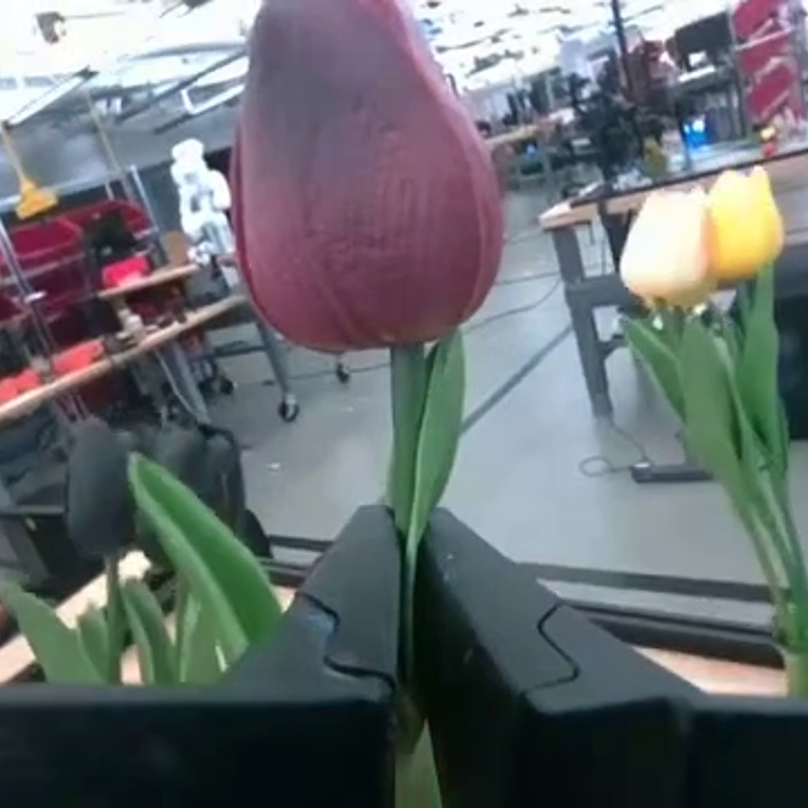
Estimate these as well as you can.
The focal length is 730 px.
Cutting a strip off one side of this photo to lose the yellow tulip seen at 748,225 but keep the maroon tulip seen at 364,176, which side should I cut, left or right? right
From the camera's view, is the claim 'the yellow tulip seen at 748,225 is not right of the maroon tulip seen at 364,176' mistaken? yes
